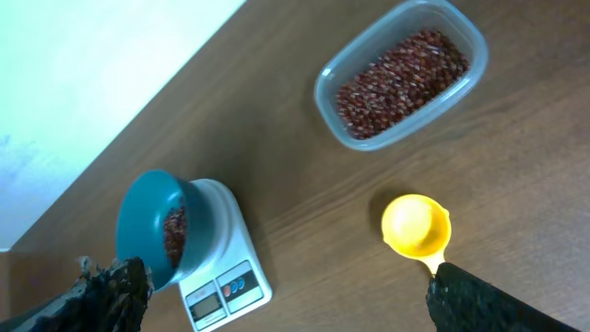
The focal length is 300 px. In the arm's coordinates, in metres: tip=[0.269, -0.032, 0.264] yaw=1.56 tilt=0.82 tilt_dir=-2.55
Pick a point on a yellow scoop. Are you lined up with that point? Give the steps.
Yellow scoop: pixel (415, 221)
Spot straight below the gripper: (422, 246)
Offset right in the image ≈ -0.005 m
Offset up in the image ≈ 0.025 m
Image right, in the arm's axes = (cos(yaw), sin(yaw)) = (cos(1.56), sin(1.56)) = (0.011, 1.000)
Image up, in the arm's axes = (-sin(yaw), cos(yaw)) = (-1.000, 0.011)
Move = offset right × image right + offset up × image up = -0.005 × (0.011, 1.000) + 0.025 × (-1.000, 0.011) = (-0.025, -0.005) m
New position = tip + move = (0.269, -0.032) + (-0.025, -0.005) = (0.244, -0.037) m
Length of the move = √((-0.025)² + (-0.005)²) = 0.025 m
Lined up (within 0.02 m)? 0.025 ≥ 0.02, so no
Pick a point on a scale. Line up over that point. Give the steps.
Scale: pixel (226, 290)
Spot straight below the gripper: (422, 246)
Offset right in the image ≈ -0.267 m
Offset up in the image ≈ -0.068 m
Image right, in the arm's axes = (cos(yaw), sin(yaw)) = (cos(1.56), sin(1.56)) = (0.011, 1.000)
Image up, in the arm's axes = (-sin(yaw), cos(yaw)) = (-1.000, 0.011)
Move = offset right × image right + offset up × image up = -0.267 × (0.011, 1.000) + (-0.068) × (-1.000, 0.011) = (0.065, -0.268) m
New position = tip + move = (0.269, -0.032) + (0.065, -0.268) = (0.334, -0.300) m
Length of the move = √(0.065² + (-0.268)²) = 0.276 m
Already lined up (within 0.02 m)? 0.276 ≥ 0.02, so no
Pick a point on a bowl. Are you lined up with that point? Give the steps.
Bowl: pixel (420, 14)
Spot straight below the gripper: (422, 246)
Offset right in the image ≈ 0.025 m
Offset up in the image ≈ 0.234 m
Image right, in the arm's axes = (cos(yaw), sin(yaw)) = (cos(1.56), sin(1.56)) = (0.011, 1.000)
Image up, in the arm's axes = (-sin(yaw), cos(yaw)) = (-1.000, 0.011)
Move = offset right × image right + offset up × image up = 0.025 × (0.011, 1.000) + 0.234 × (-1.000, 0.011) = (-0.234, 0.028) m
New position = tip + move = (0.269, -0.032) + (-0.234, 0.028) = (0.035, -0.004) m
Length of the move = √((-0.234)² + 0.028²) = 0.236 m
Lined up (within 0.02 m)? 0.236 ≥ 0.02, so no
